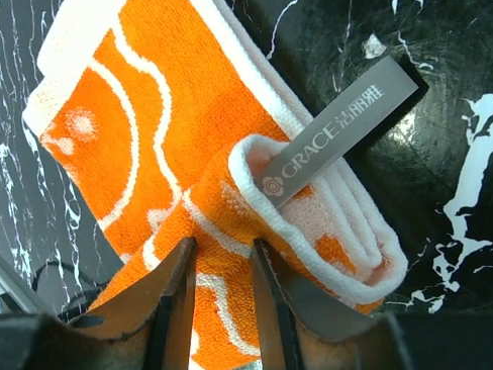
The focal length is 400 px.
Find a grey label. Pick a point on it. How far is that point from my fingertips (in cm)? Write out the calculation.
Where the fingertips would meet: pixel (223, 248), depth: about 14.9 cm
Grey label: pixel (384, 86), depth: about 11.0 cm
Forward = object depth - fingertip depth = 11.0 - 14.9 = -3.9 cm
Right of the fingertips: about 4.6 cm
Down from the fingertips: about -5.0 cm
Total distance = sqrt(forward^2 + right^2 + down^2) = sqrt((-3.9)^2 + 4.6^2 + (-5.0)^2) = 7.8 cm
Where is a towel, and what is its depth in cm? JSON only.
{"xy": [160, 106], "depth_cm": 16.2}
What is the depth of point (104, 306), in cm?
8.5
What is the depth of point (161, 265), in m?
0.11
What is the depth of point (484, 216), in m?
0.10
